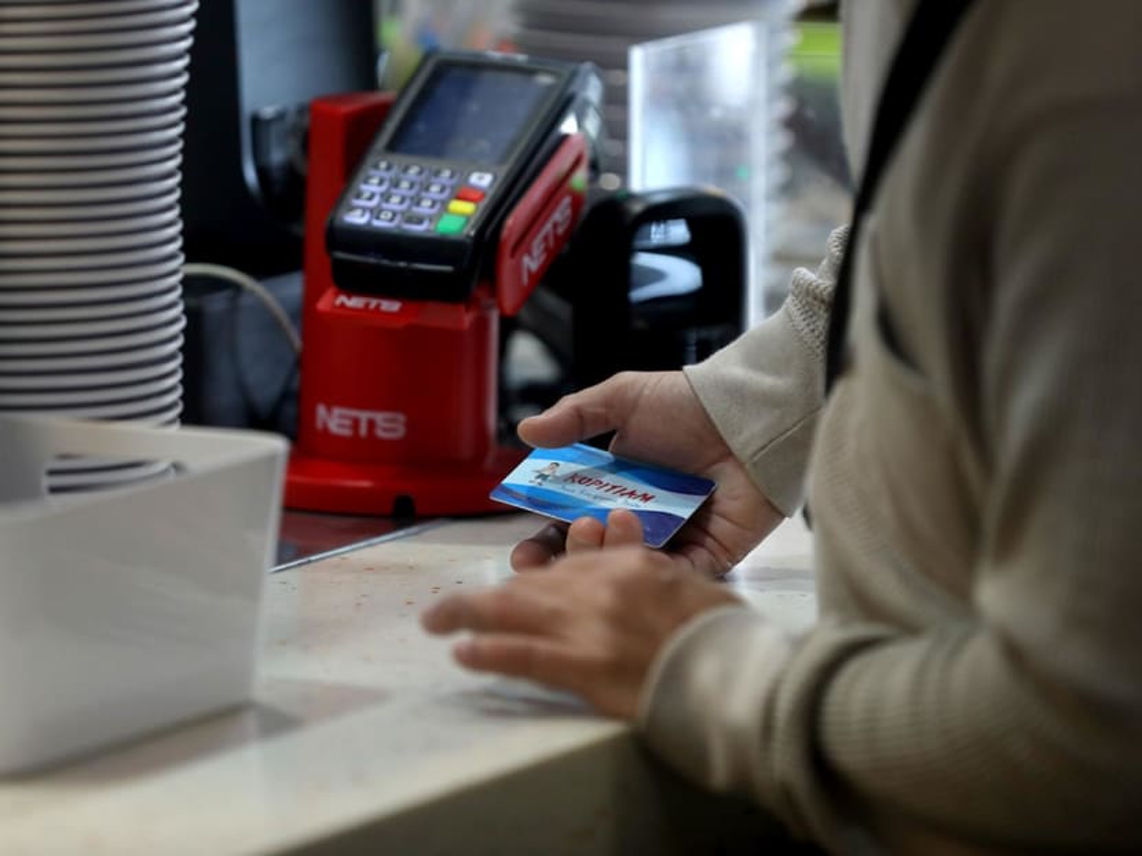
The z-distance from the camera to the nets card terminal is 1.49 meters.
The additional distance from the camera to the sweater sleeve seen at column 773, row 384, beyond the knit sleeve cuff seen at column 714, row 698, is 0.25 meters.
The distance from the camera to the kopitiam card is 1.36 meters.
For point column 33, row 328 versus point column 264, row 149, closer to the camera is point column 33, row 328.
From the viewpoint of this photo, the red terminal stand is 1.50 meters away.
